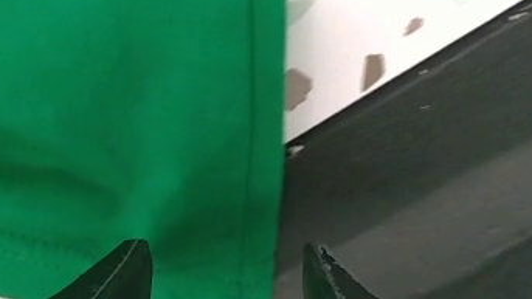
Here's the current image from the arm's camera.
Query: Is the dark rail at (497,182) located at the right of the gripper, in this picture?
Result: Yes.
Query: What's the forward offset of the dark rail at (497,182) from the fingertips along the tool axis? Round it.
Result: Around 1 in forward.
